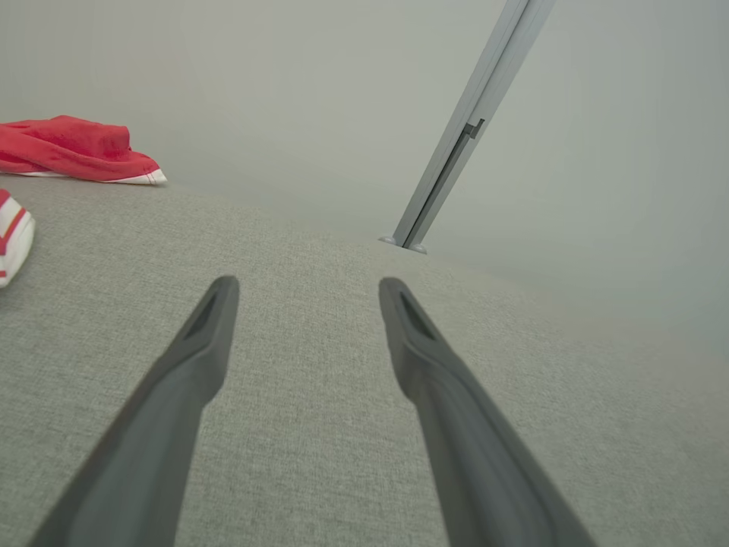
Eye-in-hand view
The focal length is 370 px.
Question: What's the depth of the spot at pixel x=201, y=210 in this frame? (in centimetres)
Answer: 37.0

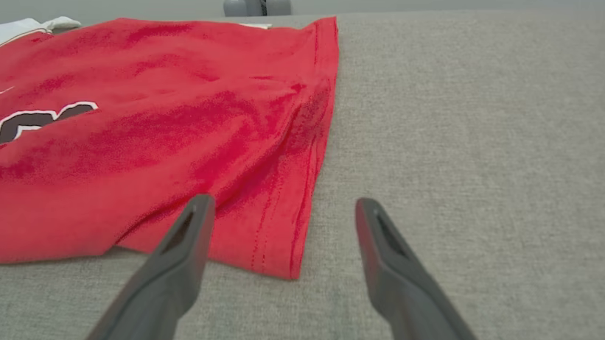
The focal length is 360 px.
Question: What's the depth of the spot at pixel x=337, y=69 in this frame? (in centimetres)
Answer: 24.0

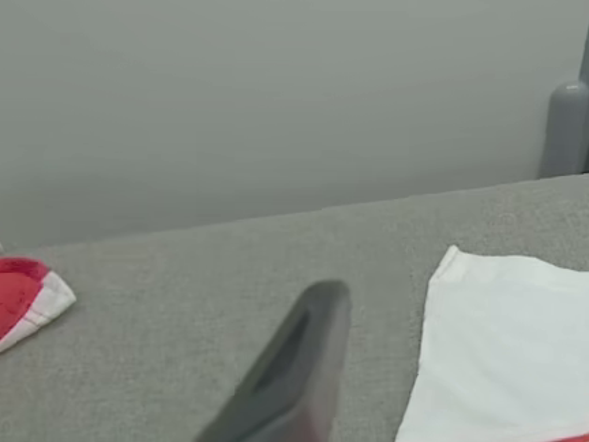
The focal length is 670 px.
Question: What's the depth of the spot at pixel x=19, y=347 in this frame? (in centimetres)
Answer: 35.3

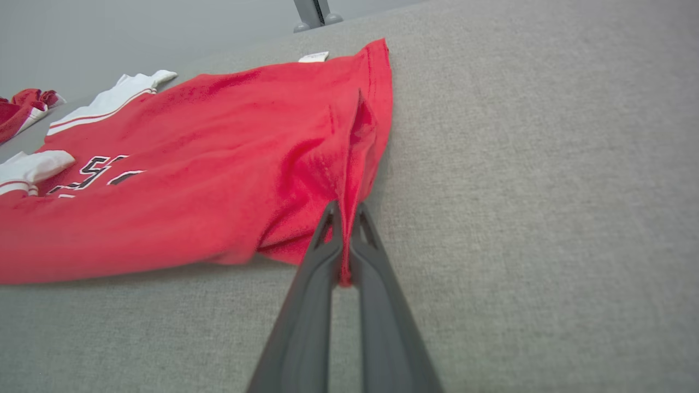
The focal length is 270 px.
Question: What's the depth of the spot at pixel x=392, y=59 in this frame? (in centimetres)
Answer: 22.8

